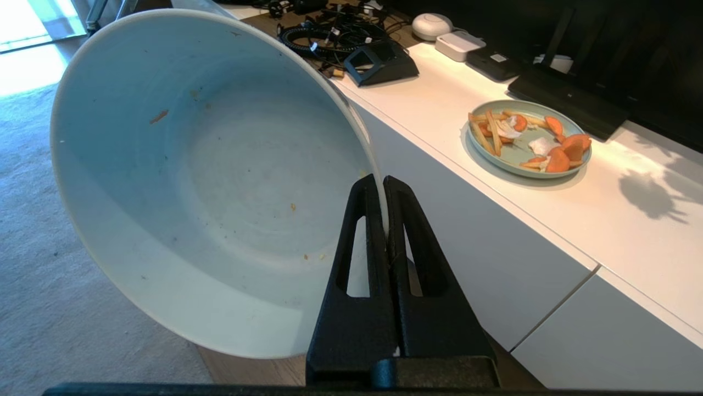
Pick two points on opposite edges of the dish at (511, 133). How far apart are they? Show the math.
Physical span ≈ 19.8 cm
Opposite edges: (468, 119), (589, 159)
Span in pixels = √((589 − 468)² + (159 − 119)²) = 127 px
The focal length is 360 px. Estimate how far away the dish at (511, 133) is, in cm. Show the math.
Distance = focal length × physical span ÷ span in pixels = 360 × 19.8 ÷ 127 = 56.1 cm
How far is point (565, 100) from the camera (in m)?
0.676
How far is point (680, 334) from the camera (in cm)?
39.9
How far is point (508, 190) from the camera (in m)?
0.540
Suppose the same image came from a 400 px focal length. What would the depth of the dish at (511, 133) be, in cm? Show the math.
Distance = focal length × physical span ÷ span in pixels = 400 × 19.8 ÷ 127 = 62.4 cm
